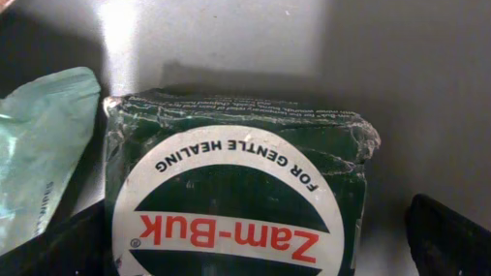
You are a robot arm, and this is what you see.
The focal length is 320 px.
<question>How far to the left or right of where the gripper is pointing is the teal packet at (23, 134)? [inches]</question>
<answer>left by 2.2</answer>
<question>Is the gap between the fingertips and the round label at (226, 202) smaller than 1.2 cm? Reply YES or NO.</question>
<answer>NO</answer>
